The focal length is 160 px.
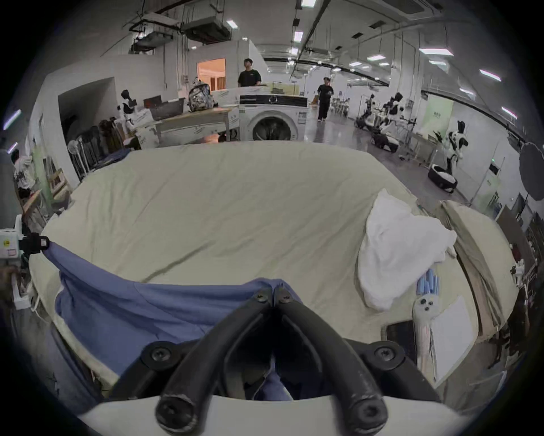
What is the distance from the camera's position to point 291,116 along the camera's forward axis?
1186 mm

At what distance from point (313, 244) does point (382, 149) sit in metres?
4.24

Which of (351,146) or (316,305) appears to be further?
(351,146)

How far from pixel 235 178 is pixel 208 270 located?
339 mm

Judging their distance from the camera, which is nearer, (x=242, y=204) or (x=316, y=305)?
(x=316, y=305)

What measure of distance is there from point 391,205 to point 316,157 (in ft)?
1.29

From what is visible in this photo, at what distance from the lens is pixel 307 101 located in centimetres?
108.9

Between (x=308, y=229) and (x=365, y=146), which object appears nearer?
(x=308, y=229)

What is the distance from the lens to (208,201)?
17.39 inches

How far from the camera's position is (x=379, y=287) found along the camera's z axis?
24.2cm

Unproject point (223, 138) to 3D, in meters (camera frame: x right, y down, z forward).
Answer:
(-0.968, -1.587, 2.895)

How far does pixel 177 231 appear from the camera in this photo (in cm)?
36.2

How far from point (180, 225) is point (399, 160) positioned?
417.9 centimetres

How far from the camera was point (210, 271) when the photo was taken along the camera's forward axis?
0.30 m

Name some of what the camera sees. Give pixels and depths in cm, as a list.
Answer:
- white cloth [393, 250]: 29.9 cm

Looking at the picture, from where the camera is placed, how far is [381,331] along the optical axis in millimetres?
199

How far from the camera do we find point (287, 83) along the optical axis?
530.9 cm

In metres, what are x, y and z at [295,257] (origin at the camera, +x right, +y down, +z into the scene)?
(0.049, 0.080, 0.323)
